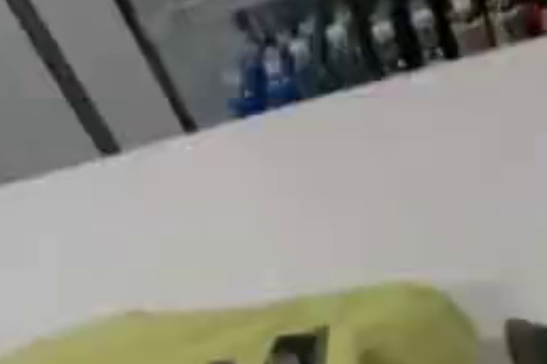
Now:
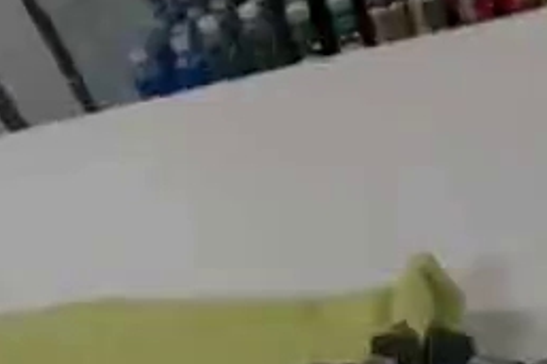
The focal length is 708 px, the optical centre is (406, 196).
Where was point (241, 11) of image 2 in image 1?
[329, 33]
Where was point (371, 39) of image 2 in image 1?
[453, 53]
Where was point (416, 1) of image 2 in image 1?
[496, 15]
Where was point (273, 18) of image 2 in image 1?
[359, 38]
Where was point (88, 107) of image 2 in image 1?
[186, 126]
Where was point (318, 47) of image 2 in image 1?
[401, 64]
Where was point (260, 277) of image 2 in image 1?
[420, 252]
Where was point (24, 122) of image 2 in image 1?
[117, 147]
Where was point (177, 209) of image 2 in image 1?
[330, 199]
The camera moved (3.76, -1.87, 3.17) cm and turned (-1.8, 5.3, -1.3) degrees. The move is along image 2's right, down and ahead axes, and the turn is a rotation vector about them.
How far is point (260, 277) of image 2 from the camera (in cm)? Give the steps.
Same point in image 1: (420, 252)
Lens distortion: small
Without the rotation = (420, 252) rotated by (1.8, -5.3, 1.3) degrees = (353, 229)
Disparity in x = 353 - 260 = 93 px
Pixels from centre = 353 - 406 = -53 px
Depth = (focal length * move right - pixels from centre * move ahead) / disparity = (708 * 3.76 - (-53) * 3.17) / 93 = (2662.08 - (-168.01)) / 93 = 2830.09 / 93 = 30.4 cm
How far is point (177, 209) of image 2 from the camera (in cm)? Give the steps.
Same point in image 1: (330, 199)
Lens distortion: small
Without the rotation = (330, 199) rotated by (1.8, -5.3, 1.3) degrees = (263, 174)
Disparity in x = 263 - 177 = 86 px
Pixels from centre = 263 - 406 = -143 px
Depth = (focal length * move right - pixels from centre * move ahead) / disparity = (708 * 3.76 - (-143) * 3.17) / 86 = (2662.08 - (-453.31)) / 86 = 3115.39 / 86 = 36.2 cm
